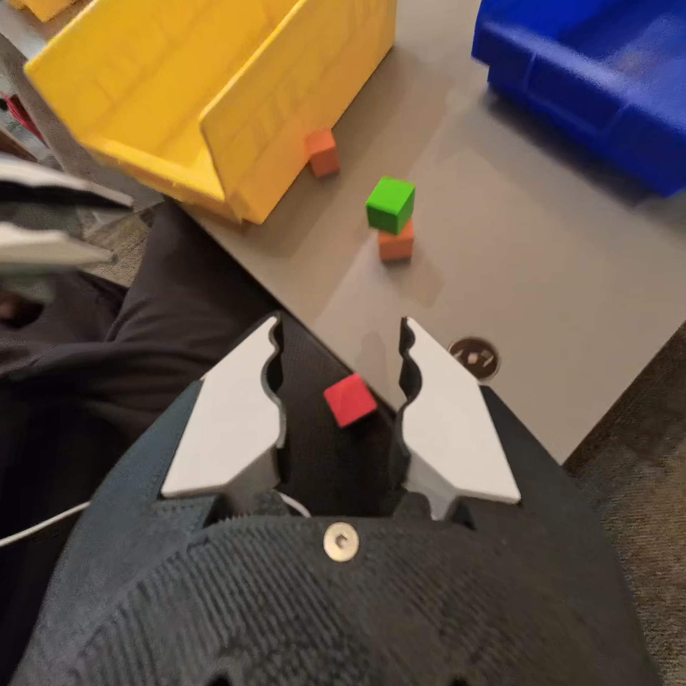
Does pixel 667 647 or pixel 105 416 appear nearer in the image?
pixel 105 416

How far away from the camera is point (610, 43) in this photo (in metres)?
0.260

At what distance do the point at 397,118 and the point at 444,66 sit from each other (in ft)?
0.263

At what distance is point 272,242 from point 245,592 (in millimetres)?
260

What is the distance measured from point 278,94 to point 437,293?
189 mm

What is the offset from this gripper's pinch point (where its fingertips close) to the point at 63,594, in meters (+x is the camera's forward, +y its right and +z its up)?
(-0.106, -0.045, -0.055)

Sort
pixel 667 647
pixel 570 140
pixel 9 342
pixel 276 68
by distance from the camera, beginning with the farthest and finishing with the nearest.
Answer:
pixel 667 647 → pixel 9 342 → pixel 570 140 → pixel 276 68

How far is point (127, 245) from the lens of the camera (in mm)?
1246

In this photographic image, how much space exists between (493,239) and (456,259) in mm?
33

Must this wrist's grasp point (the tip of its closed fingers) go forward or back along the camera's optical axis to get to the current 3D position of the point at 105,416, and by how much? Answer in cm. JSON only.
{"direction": "forward", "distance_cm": 9.9}

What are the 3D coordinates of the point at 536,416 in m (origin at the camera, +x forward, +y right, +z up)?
(0.180, 0.121, -0.046)

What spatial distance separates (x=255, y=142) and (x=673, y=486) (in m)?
1.046

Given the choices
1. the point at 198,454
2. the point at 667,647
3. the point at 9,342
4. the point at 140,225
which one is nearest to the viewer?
the point at 198,454

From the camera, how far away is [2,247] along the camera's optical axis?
0.156 metres

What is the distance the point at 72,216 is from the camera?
205 mm

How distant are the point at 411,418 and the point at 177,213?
0.428m

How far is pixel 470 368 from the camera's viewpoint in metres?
0.196

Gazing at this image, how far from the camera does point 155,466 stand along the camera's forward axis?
6.6cm

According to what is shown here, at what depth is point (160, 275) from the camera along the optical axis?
0.335 metres

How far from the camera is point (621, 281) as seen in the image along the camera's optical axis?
196mm

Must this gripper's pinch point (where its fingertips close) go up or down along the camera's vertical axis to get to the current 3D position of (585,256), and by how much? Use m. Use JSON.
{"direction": "up", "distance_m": 0.048}

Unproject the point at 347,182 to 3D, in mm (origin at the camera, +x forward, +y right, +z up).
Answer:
(270, 4, 151)

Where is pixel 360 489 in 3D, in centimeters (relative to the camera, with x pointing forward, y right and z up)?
(18.7, 1.1, -9.5)

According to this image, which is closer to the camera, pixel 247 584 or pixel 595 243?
pixel 247 584

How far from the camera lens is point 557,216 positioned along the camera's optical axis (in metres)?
0.220

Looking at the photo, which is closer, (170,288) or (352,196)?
(352,196)

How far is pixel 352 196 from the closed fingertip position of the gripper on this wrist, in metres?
0.163
